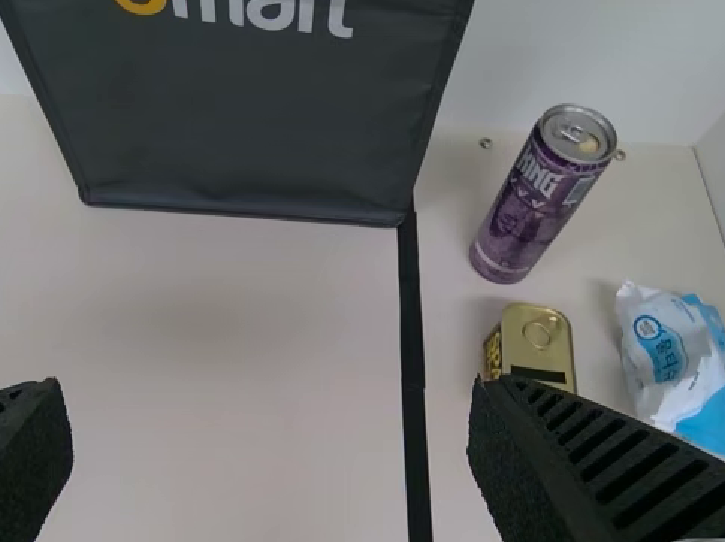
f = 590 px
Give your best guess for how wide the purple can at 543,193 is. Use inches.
2.2
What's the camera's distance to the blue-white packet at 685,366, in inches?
17.1
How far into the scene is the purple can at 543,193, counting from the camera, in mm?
416
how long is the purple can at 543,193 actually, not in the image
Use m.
0.155
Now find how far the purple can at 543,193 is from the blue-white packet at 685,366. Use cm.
16.9
